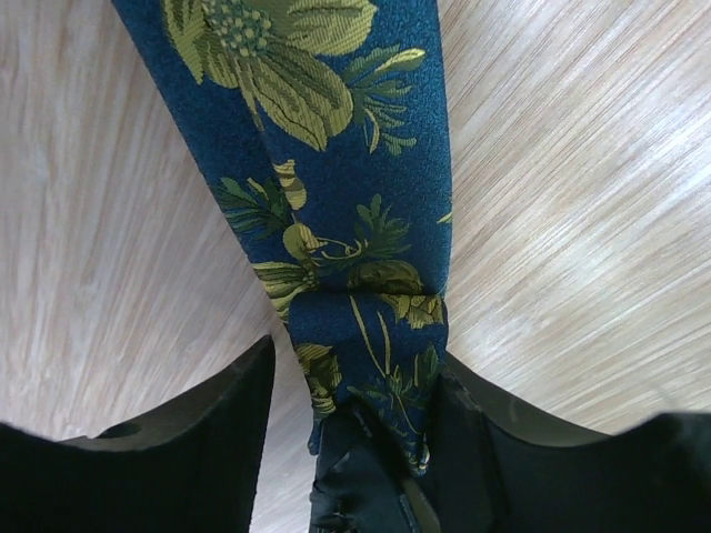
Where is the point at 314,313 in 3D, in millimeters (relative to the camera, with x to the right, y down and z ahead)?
(-10, 11, 109)

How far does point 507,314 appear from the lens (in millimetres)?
148

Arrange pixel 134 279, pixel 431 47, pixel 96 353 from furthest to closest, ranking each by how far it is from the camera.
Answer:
pixel 96 353, pixel 134 279, pixel 431 47

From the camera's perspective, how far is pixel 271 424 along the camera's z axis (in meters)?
0.093

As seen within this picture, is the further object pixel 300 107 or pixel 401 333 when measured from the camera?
pixel 401 333

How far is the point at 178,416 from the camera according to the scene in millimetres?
68

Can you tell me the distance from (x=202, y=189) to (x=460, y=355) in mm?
113

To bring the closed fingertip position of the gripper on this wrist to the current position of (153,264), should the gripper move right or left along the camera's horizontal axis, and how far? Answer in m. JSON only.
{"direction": "left", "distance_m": 0.054}

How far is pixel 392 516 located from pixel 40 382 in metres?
0.149

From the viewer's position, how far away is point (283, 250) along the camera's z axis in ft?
0.351

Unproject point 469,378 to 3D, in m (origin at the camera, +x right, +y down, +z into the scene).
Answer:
(0.024, 0.023, 0.093)

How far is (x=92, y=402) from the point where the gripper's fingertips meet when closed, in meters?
0.125

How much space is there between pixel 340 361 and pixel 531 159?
0.068m

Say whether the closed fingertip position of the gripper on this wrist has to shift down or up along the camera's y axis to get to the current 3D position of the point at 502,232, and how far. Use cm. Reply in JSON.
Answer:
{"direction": "up", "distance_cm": 2.8}

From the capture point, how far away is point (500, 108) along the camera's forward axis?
0.091 m

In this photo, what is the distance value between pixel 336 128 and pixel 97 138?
5.4 cm

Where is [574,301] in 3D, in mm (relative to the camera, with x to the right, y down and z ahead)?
(72, 11, 144)

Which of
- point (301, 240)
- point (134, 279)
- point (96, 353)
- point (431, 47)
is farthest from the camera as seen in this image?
point (96, 353)

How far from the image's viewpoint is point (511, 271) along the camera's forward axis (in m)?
0.131

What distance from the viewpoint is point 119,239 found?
0.378 feet

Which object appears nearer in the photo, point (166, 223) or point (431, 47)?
point (431, 47)

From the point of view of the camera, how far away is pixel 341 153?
0.082 m

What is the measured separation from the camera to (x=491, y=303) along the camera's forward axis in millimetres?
143

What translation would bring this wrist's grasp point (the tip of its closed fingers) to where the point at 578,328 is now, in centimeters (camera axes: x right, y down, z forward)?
(8.3, 0.3, 0.7)

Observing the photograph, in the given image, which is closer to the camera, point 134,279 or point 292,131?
point 292,131

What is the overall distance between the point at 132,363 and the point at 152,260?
6.4 centimetres

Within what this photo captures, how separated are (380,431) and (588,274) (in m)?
0.079
